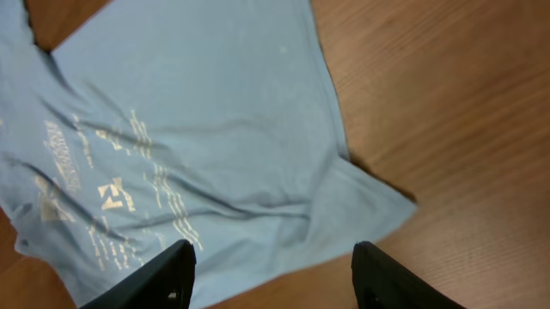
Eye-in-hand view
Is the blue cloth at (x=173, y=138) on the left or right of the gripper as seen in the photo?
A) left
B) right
A
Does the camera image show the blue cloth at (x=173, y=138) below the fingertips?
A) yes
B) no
B
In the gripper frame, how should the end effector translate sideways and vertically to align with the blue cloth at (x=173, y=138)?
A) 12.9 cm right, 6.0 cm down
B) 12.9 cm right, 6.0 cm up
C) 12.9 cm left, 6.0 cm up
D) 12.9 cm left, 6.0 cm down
D
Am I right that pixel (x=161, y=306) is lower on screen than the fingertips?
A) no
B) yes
B
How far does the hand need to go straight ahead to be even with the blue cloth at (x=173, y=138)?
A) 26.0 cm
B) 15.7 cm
A
